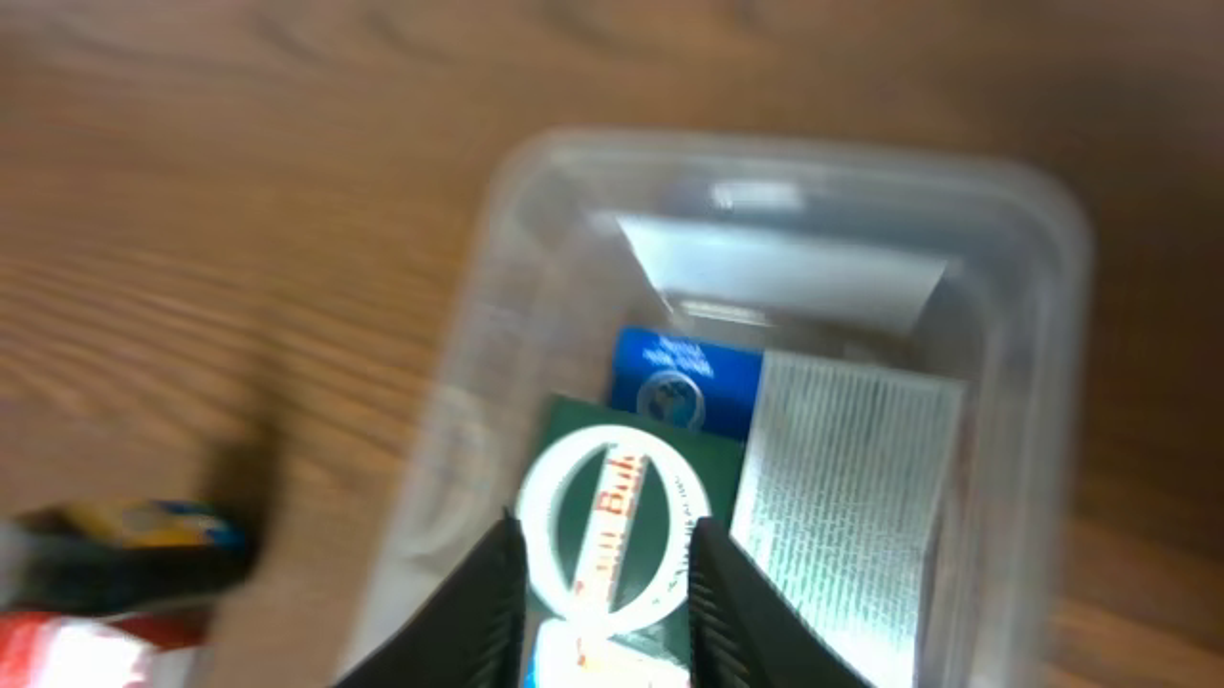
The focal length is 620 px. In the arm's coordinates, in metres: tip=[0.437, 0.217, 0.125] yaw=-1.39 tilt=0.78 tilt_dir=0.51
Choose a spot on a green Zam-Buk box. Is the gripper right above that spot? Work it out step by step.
Green Zam-Buk box: at (632, 476)
Spot straight below the gripper: (724, 548)
Gap right in the picture ≈ -0.018 m
Gap up in the picture ≈ 0.020 m
Picture right, in the arm's axes = (cos(yaw), sin(yaw)) = (cos(-1.39), sin(-1.39)) = (0.180, -0.984)
Picture up, in the arm's axes = (-sin(yaw), cos(yaw)) = (0.984, 0.180)
Move = gap right × picture right + gap up × picture up = -0.018 × (0.180, -0.984) + 0.020 × (0.984, 0.180) = (0.016, 0.021) m
Goal = tip + move = (0.437, 0.217) + (0.016, 0.021) = (0.453, 0.238) m
Length of the move = √(0.016² + 0.021²) = 0.026 m
Lined up (within 0.02 m)? 0.026 ≥ 0.02, so no
